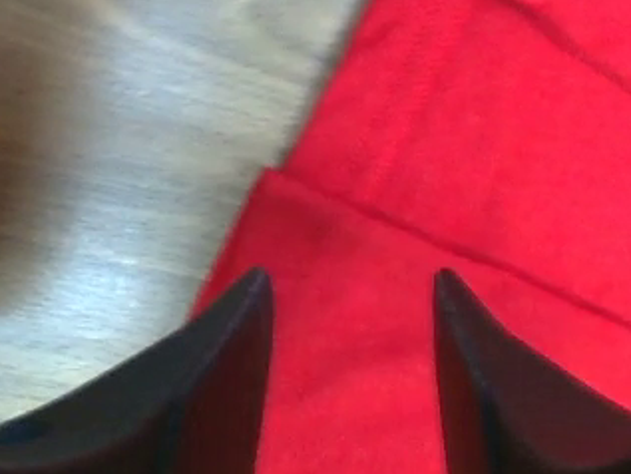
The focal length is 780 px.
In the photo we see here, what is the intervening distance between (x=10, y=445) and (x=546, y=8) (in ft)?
0.492

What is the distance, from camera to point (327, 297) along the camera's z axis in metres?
0.196

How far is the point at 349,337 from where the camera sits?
200mm

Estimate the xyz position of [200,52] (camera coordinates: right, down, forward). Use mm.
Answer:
(-26, -42, 179)

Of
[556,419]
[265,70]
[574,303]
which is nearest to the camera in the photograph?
[556,419]

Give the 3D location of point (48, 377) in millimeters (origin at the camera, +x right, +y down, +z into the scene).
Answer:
(-65, 34, 199)

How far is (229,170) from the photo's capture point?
0.188 meters

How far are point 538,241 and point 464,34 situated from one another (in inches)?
2.23

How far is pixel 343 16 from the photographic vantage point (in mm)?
179

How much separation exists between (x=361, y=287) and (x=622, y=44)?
8.7cm

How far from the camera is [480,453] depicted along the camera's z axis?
0.079 m

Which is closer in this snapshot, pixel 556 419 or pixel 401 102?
pixel 556 419

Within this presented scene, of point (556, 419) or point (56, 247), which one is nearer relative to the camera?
point (556, 419)

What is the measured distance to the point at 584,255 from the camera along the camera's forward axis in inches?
7.84

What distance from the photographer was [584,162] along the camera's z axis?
0.192 meters

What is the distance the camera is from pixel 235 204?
0.624ft

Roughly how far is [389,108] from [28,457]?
0.442ft

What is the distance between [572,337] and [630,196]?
0.041 meters

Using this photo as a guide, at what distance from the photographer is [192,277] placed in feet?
0.639

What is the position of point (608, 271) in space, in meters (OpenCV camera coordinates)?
(0.077, 0.009, 0.201)

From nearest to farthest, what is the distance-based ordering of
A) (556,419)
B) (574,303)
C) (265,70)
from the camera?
(556,419)
(265,70)
(574,303)

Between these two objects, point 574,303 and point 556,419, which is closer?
point 556,419

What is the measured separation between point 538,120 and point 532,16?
0.084ft
